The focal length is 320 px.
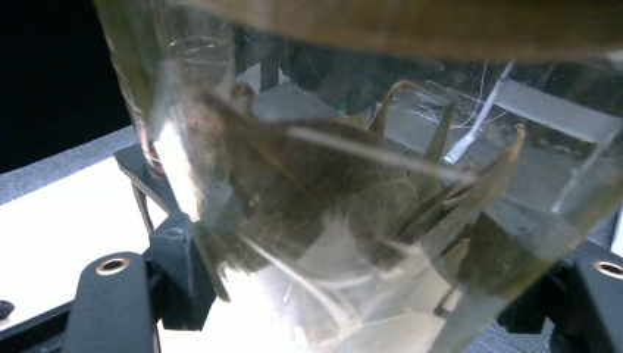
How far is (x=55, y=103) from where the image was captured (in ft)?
3.618

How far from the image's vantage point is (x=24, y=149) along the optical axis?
1.113 meters

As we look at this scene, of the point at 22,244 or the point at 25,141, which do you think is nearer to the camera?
the point at 22,244

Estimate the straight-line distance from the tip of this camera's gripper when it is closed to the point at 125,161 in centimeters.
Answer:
20.8

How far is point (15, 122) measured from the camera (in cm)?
104.7

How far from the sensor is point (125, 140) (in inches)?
53.43

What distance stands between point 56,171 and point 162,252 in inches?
57.89

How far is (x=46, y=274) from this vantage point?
0.396 m

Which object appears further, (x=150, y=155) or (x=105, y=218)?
(x=105, y=218)

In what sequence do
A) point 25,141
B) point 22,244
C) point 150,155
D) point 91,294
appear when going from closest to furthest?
point 91,294 → point 150,155 → point 22,244 → point 25,141

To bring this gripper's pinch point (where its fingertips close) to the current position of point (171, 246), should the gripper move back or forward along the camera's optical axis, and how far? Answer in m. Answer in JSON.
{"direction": "back", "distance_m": 0.044}

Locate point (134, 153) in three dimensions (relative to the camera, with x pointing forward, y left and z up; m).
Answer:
(0.255, 0.142, 0.018)

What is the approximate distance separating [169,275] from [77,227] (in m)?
0.485

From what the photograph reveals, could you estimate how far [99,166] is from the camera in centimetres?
53.6

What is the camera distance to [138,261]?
0.064m

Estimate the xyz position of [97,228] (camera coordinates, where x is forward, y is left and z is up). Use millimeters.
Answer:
(450, 303, -75)

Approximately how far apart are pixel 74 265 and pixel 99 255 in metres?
0.029

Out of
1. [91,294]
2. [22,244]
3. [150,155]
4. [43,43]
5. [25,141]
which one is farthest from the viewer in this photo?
[25,141]

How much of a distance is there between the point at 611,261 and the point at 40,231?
57.5 cm

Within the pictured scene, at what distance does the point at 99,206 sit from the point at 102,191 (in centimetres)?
3.1

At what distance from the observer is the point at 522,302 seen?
0.073 metres

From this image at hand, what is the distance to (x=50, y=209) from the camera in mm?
463

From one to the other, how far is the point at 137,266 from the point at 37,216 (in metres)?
0.531

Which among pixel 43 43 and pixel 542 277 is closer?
pixel 542 277

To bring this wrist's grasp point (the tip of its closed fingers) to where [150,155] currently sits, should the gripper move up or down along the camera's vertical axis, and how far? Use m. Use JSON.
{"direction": "up", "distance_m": 0.022}

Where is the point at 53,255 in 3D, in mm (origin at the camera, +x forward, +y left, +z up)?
(415, 337, -104)

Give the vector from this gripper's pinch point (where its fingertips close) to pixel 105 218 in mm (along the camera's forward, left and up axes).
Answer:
(351, 309, -55)
